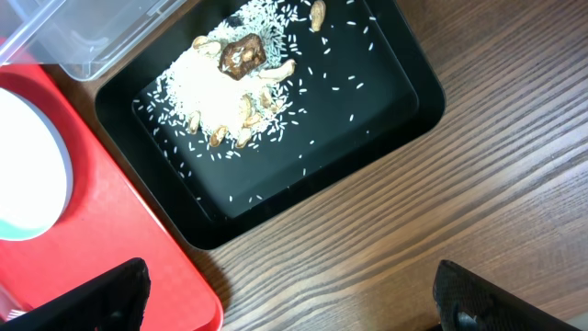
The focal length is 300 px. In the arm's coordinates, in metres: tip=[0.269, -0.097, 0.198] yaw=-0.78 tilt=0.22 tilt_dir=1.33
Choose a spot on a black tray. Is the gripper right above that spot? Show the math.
Black tray: pixel (395, 107)
Going straight down, the gripper lands at: (316, 151)
Gap right in the picture ~ 0.071 m
Gap up in the picture ~ 0.043 m
Picture right, in the arm's axes = (cos(yaw), sin(yaw)) = (cos(-0.78), sin(-0.78)) = (0.711, -0.703)
Picture up, in the arm's axes = (-sin(yaw), cos(yaw)) = (0.703, 0.711)
Move = gap right * picture right + gap up * picture up = 0.071 * (0.711, -0.703) + 0.043 * (0.703, 0.711) = (0.081, -0.019) m
Target = tip + move = (0.269, -0.097) + (0.081, -0.019) = (0.350, -0.116) m
Length of the move = sqrt(0.081**2 + (-0.019)**2) = 0.083 m
Lined up (within 0.02 m)? 0.083 >= 0.02, so no
